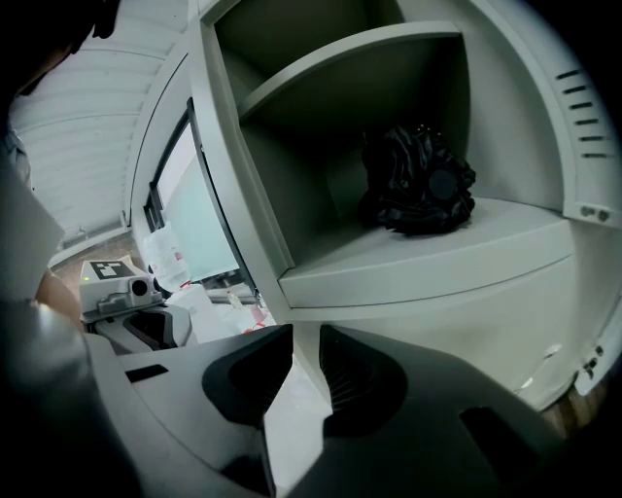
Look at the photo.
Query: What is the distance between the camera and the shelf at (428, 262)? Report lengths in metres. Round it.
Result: 0.08 m.
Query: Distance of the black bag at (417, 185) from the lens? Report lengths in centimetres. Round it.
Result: 8 cm.
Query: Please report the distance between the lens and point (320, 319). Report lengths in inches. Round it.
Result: 5 in.
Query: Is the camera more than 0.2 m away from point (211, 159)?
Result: No.
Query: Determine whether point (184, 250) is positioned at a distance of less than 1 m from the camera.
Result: No.
